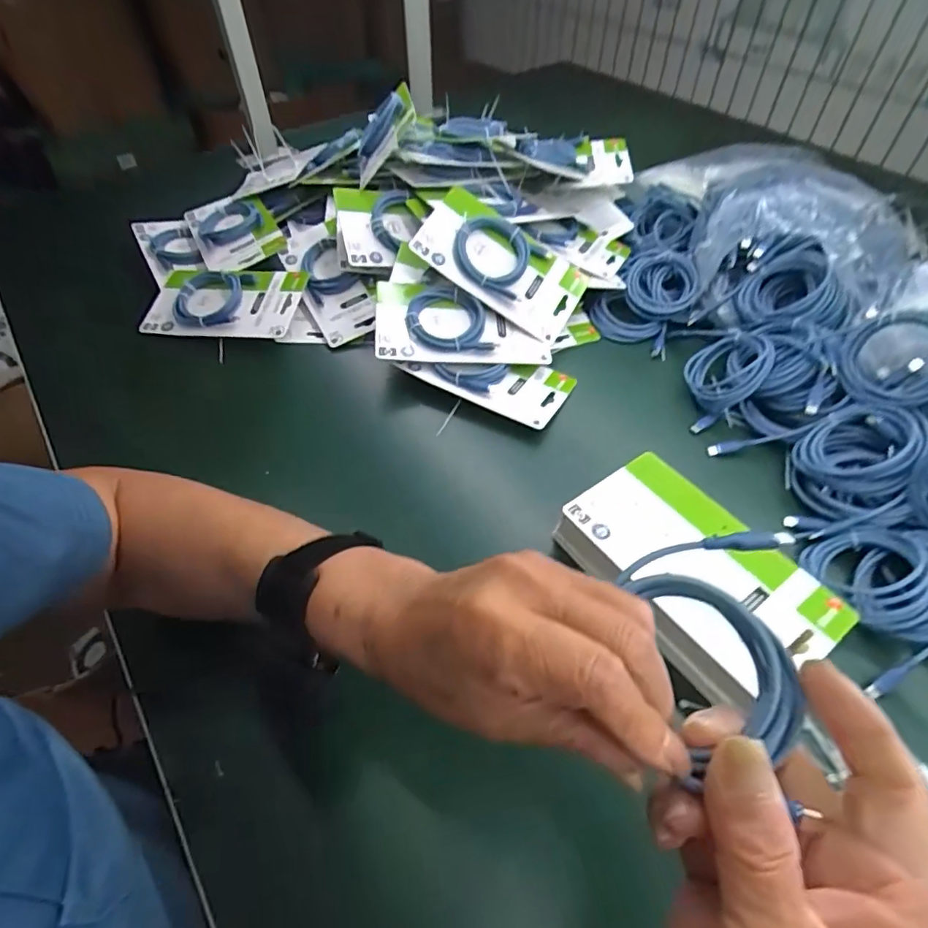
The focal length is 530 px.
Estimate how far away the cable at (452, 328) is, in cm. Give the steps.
Endpoints: (375, 342), (550, 348)
Physical span ≈ 18.4 cm
Span in pixels = √((550 - 375)² + (348 - 342)²) = 175 px
Distance = focal length · physical span / span in pixels = 530 · 18.4 / 175 = 55.7 cm
